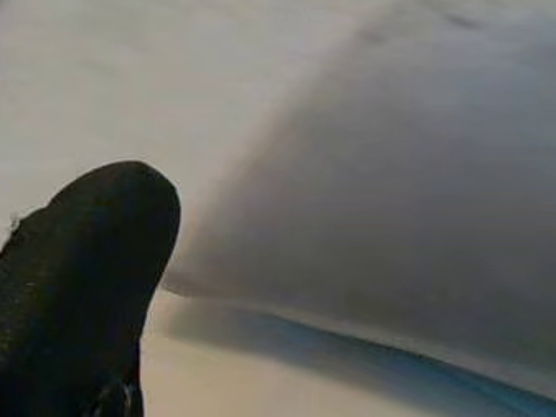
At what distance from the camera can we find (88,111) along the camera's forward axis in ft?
1.774

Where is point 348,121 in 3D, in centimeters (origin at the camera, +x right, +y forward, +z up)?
(3.1, 28.8, 3.8)

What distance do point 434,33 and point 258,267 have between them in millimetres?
139

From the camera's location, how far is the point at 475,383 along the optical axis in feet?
0.996

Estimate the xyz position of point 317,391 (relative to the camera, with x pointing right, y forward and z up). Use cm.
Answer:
(1.8, 31.0, -8.2)

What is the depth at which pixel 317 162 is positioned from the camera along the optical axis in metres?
0.284

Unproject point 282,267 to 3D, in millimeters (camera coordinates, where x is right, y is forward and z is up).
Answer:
(2, 282, -24)

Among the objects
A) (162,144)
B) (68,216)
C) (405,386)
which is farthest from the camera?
(162,144)

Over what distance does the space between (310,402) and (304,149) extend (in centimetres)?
11.3

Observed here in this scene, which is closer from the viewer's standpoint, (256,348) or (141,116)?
(256,348)

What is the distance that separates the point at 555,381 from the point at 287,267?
11.1 centimetres

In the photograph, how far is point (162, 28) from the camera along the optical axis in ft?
2.186

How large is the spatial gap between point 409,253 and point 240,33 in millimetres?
444

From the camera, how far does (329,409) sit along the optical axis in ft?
0.992

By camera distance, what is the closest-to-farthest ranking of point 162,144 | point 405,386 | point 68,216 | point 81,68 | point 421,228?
point 68,216, point 421,228, point 405,386, point 162,144, point 81,68

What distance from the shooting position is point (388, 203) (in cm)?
26.2

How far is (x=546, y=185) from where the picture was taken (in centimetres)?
24.0

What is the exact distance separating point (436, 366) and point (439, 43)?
5.88 inches

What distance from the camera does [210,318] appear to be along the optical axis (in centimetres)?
34.6

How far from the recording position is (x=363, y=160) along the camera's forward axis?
0.272 metres

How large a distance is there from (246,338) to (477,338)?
12.4 centimetres

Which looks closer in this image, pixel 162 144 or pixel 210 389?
pixel 210 389

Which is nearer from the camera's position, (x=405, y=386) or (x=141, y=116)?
(x=405, y=386)
